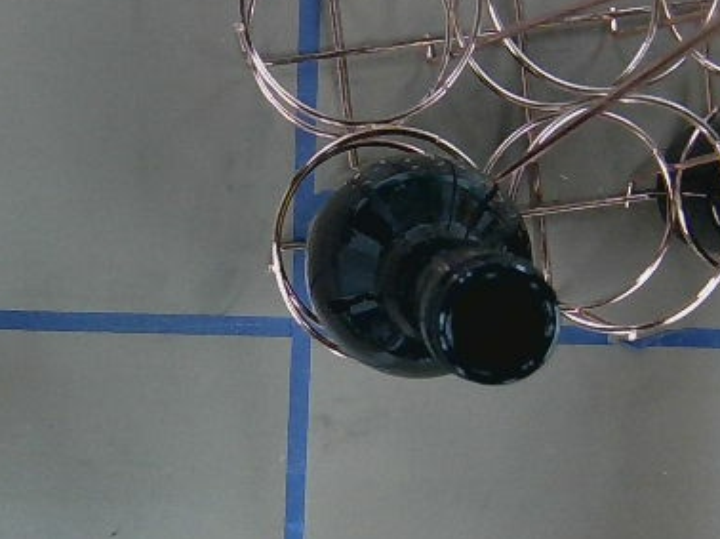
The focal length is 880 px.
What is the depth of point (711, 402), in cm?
44.5
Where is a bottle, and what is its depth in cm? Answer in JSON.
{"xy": [427, 284], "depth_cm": 20.5}
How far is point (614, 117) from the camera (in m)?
0.38
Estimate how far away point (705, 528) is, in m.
0.45
